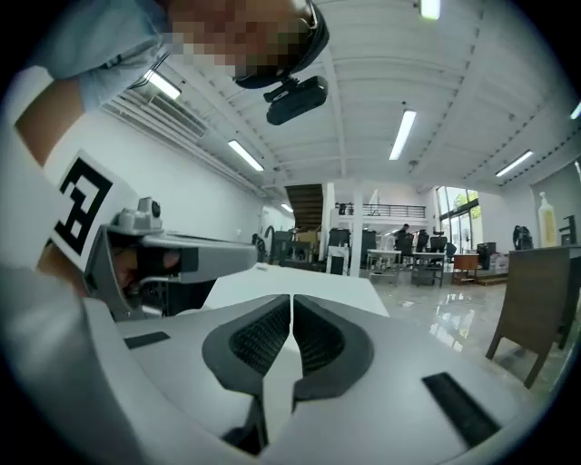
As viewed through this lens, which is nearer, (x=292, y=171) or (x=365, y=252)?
(x=365, y=252)

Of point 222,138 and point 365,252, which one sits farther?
point 365,252

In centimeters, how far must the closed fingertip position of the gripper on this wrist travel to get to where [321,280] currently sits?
71.4

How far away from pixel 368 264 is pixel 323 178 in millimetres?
2585

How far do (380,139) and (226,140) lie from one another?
3.279 m

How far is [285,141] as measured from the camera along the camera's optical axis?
106.91 inches

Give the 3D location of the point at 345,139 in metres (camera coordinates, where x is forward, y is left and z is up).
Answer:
(2.400, -1.076, 1.782)

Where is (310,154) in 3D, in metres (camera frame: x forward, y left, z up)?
(3.103, -0.458, 1.772)

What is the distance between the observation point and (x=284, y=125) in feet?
7.466

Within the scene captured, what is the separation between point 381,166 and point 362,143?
1053 millimetres

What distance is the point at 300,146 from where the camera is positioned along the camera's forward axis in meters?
2.847

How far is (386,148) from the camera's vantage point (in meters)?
2.348

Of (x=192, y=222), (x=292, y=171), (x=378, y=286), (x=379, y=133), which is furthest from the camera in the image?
(x=292, y=171)

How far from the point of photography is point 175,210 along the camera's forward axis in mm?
2776

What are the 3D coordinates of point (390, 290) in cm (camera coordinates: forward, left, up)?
(226.6, -197.0, -124.7)

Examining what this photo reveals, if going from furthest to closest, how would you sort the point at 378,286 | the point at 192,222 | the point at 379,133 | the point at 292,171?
1. the point at 292,171
2. the point at 192,222
3. the point at 378,286
4. the point at 379,133

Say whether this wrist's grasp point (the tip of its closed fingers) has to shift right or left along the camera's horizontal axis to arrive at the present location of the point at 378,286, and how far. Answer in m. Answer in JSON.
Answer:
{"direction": "right", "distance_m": 1.861}

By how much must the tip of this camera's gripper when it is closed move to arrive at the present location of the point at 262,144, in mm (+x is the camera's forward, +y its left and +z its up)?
(2699, 653, 1927)

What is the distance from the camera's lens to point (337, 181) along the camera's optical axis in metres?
3.720

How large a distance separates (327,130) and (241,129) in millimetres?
1647

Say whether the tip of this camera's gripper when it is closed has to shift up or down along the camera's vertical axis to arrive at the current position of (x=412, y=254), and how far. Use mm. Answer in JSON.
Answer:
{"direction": "down", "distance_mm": 604}

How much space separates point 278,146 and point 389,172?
2987 millimetres

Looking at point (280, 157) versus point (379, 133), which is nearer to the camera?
point (379, 133)

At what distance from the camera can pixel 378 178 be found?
127.36 inches

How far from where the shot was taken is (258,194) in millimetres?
5166

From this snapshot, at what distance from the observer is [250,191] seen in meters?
5.022

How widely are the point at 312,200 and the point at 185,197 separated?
3.914m
